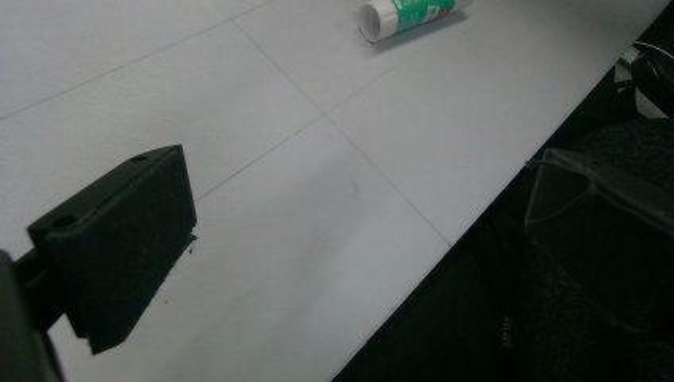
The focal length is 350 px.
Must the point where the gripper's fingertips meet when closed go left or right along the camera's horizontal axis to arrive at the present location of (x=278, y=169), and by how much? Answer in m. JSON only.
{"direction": "left", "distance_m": 0.037}

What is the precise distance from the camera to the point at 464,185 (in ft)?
0.69

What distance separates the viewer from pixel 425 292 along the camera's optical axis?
194 mm

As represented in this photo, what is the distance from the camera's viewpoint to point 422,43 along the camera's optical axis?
253mm

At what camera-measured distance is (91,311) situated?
2.45 inches

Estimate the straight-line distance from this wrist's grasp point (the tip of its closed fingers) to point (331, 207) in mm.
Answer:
82

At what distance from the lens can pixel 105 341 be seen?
6.6 cm

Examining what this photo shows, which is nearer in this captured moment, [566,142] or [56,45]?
[56,45]

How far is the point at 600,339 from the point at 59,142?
0.29m

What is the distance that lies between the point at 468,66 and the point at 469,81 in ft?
0.05

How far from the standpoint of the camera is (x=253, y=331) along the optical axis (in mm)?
156

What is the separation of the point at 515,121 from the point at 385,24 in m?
0.11

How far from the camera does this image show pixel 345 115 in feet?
0.70

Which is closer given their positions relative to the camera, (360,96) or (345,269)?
(345,269)

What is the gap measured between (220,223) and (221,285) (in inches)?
1.21

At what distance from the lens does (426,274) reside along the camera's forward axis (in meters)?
0.18

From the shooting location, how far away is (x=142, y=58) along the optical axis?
20.1cm

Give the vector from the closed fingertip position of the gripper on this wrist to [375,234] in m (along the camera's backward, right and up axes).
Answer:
(-0.080, 0.016, -0.028)

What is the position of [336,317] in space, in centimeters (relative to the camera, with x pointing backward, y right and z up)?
(-16.6, 0.0, -6.1)

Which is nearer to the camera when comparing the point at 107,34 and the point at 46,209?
the point at 46,209

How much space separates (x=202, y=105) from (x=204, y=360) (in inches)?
5.23

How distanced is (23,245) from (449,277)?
8.31 inches

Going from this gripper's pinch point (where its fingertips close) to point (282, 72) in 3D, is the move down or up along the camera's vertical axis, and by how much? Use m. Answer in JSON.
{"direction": "up", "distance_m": 0.070}

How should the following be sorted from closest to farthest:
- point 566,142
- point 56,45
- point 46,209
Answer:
point 46,209, point 56,45, point 566,142

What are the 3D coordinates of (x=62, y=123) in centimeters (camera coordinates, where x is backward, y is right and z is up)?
(-17.7, -14.2, 3.5)

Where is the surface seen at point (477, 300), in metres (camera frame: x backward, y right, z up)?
(-0.204, 0.083, -0.064)

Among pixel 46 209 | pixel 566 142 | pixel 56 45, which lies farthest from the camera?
pixel 566 142
